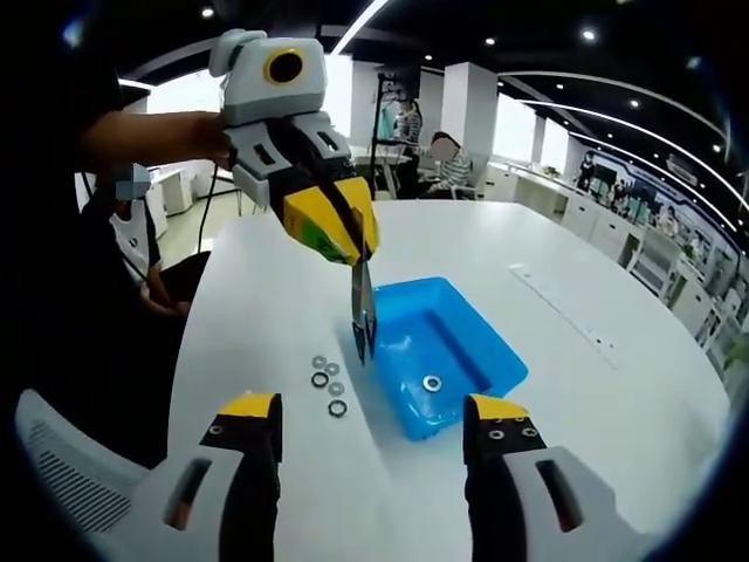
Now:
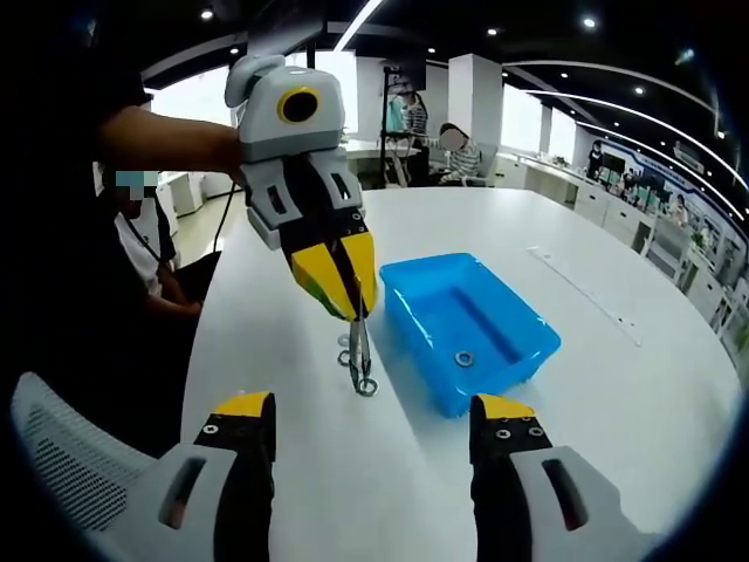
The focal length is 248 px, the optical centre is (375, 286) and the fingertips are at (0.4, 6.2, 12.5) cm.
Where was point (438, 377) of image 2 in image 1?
[405, 402]
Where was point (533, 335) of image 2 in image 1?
[501, 363]
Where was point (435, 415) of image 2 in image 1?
[401, 437]
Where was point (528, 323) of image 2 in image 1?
[497, 351]
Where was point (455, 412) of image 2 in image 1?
[420, 436]
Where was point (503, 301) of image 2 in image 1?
[474, 328]
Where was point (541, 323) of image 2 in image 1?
[509, 352]
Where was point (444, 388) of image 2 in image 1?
[410, 412]
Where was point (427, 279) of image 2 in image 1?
[402, 302]
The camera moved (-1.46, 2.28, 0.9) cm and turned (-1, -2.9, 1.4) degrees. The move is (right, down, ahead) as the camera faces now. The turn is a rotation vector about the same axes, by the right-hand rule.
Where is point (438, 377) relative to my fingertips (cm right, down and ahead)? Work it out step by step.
Same point in image 1: (405, 402)
Lens distortion: too large to triangulate
Depth by eye ≈ 17.8 cm
Right of the camera ≈ 4.8 cm
Down from the camera ≈ 7.0 cm
From the fingertips = (right, down, depth) - fingertips = (4.8, 7.0, 17.8) - (0.4, 6.2, 12.5) = (4.4, 0.8, 5.3) cm
Between the fingers? no
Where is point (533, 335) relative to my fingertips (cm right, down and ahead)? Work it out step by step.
Same point in image 1: (501, 363)
Lens distortion: too large to triangulate
Depth by eye ≈ 20.3 cm
Right of the camera ≈ 15.3 cm
Down from the camera ≈ 4.8 cm
From the fingertips = (right, down, depth) - fingertips = (15.3, 4.8, 20.3) - (0.4, 6.2, 12.5) = (14.9, -1.4, 7.8) cm
Between the fingers? no
